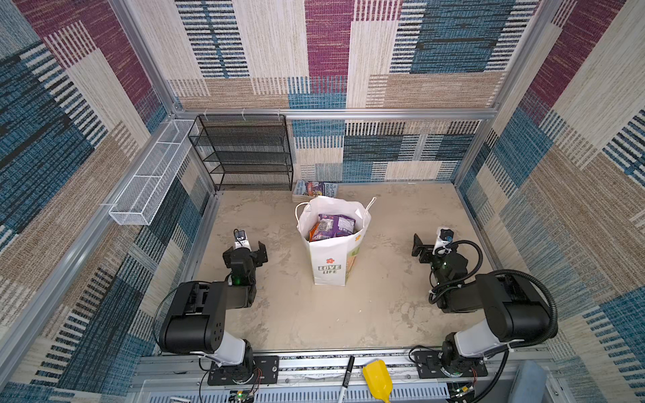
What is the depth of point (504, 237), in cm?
97.1
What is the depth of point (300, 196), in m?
1.151
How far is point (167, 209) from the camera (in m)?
0.917
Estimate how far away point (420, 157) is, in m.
1.185
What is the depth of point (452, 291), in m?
0.688
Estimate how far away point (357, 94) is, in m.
0.941
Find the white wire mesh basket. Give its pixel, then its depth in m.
(136, 203), 0.709 m
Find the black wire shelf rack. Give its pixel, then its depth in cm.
(227, 143), 108.1 cm
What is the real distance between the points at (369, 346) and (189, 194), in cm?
90.4
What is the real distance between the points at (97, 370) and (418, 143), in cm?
129.0
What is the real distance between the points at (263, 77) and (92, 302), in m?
0.807
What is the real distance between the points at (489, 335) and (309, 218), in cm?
55.9
